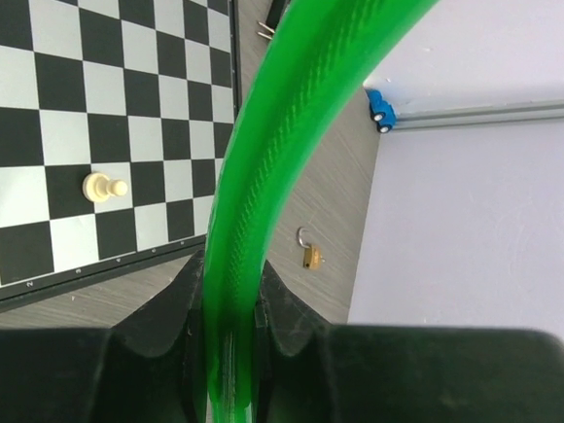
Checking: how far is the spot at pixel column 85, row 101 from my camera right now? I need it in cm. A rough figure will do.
28
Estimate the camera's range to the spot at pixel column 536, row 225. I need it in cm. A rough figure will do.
78
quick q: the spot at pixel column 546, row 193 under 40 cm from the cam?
No.
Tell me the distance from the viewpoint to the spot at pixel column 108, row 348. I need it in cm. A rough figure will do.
4
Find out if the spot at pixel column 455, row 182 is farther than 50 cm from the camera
Yes.
